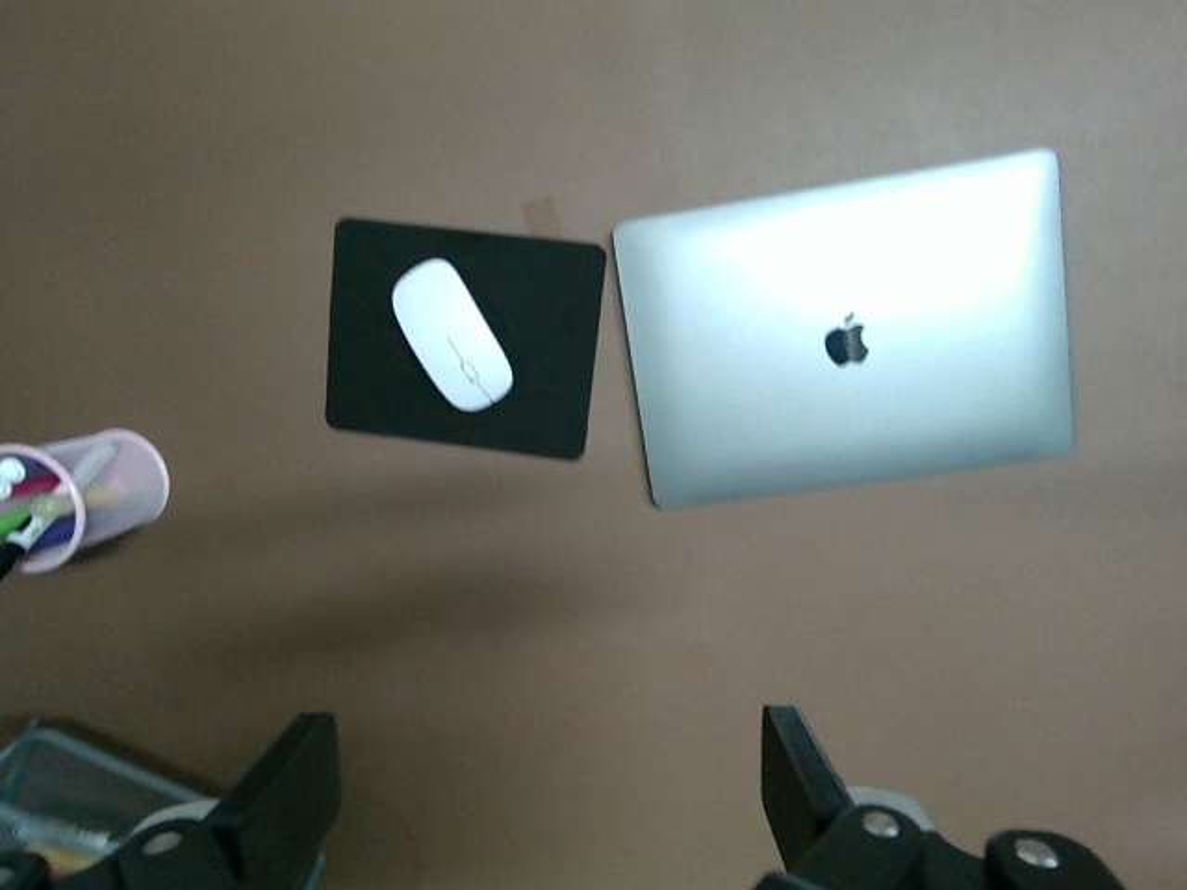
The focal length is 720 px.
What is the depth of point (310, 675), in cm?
60.5
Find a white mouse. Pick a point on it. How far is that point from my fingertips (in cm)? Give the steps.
Where the fingertips would meet: pixel (554, 724), depth ≈ 16.4 cm
White mouse: pixel (438, 316), depth ≈ 52.1 cm
Ahead = object depth - fingertip depth = 52.1 - 16.4 = 35.7 cm
Right of the fingertips ≈ -10.6 cm
Down from the fingertips ≈ -16.1 cm
Straight-line distance = √(ahead² + right² + down²) = √(35.7² + (-10.6)² + (-16.1)²) = 40.6 cm
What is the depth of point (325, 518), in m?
0.579
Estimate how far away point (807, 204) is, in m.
0.496
